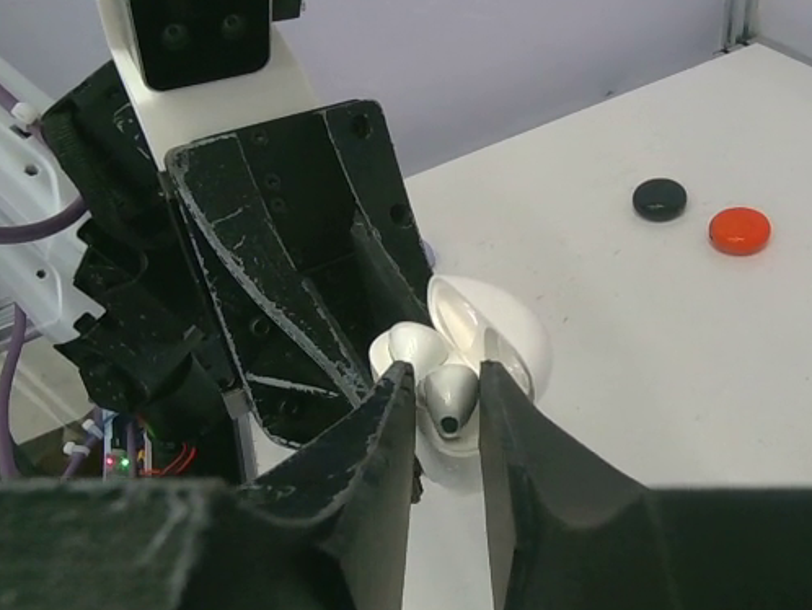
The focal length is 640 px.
camera range to the white earbud near (449,385)	0.15 metres
